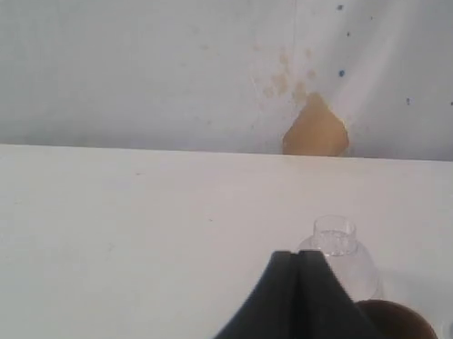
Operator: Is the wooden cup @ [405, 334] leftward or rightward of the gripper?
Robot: Right
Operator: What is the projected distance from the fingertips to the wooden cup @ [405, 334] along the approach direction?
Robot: 0.141 m
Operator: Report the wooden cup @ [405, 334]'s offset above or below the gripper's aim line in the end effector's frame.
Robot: 0.147 m down
